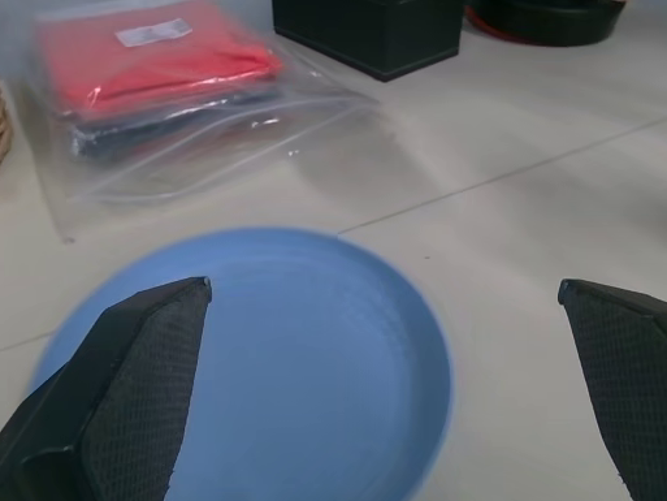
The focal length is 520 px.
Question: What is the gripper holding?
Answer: Nothing, it's empty.

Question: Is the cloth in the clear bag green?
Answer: No, the folded item in the clear bag is red.

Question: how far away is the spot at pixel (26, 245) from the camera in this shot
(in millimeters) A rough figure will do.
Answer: ~336 millimetres.

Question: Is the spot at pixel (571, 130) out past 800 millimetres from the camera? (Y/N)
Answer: N.

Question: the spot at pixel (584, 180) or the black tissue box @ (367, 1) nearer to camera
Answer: The spot at pixel (584, 180).

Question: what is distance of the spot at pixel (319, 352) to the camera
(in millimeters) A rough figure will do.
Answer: ~262 millimetres.

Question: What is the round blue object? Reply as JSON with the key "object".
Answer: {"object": "plate"}

